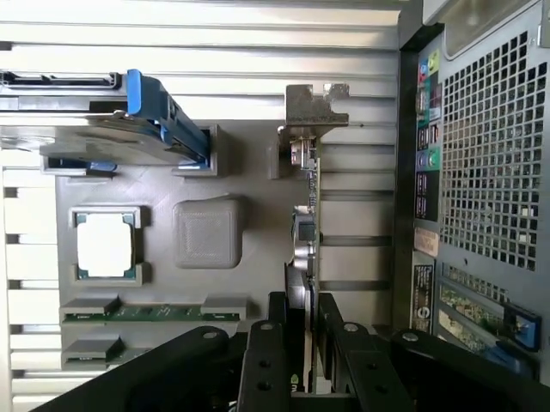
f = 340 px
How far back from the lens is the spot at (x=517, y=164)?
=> about 0.16 m
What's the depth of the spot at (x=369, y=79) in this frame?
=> about 0.28 m
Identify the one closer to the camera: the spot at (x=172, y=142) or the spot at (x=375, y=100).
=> the spot at (x=172, y=142)
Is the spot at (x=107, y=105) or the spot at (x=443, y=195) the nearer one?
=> the spot at (x=107, y=105)
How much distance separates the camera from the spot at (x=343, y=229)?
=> about 0.29 m
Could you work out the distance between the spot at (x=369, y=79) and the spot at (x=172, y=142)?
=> about 0.19 m
